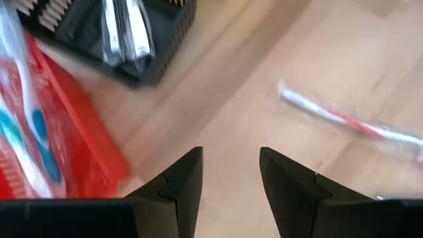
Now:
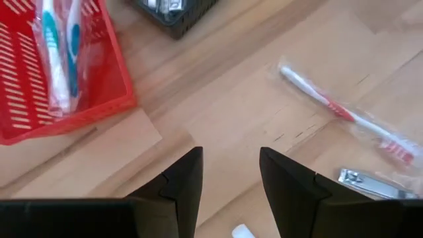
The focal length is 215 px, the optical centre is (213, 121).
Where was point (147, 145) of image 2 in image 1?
hidden
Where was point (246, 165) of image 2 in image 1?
[268, 215]
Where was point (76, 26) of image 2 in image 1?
[36, 109]
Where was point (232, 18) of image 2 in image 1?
[212, 43]
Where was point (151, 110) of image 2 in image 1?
[148, 172]
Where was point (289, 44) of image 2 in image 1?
[285, 59]
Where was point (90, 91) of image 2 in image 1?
[75, 169]
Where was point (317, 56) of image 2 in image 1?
[321, 65]
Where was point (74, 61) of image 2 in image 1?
[46, 148]
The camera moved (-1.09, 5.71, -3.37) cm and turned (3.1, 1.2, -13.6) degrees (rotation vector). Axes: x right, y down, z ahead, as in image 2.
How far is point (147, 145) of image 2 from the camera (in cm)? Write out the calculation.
Same point in image 1: hidden, so can't triangulate
Depth ≈ 22.4 cm
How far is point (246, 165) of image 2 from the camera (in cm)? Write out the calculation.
Same point in image 1: (268, 215)
Lens distortion: small
With the camera's turn undone = (268, 215) rotated by (-3.1, -1.2, 13.6) degrees = (239, 239)
Parallax in y = 239 - 165 = 74 px
Pixels from centre = 239 - 121 = 118 px
Depth = (focal length · move down - pixels from centre · move ahead) / parallax = (215 · 5.71 - 118 · (-3.37)) / 74 = (1227.65 - (-397.66)) / 74 = 1625.31 / 74 = 22.0 cm
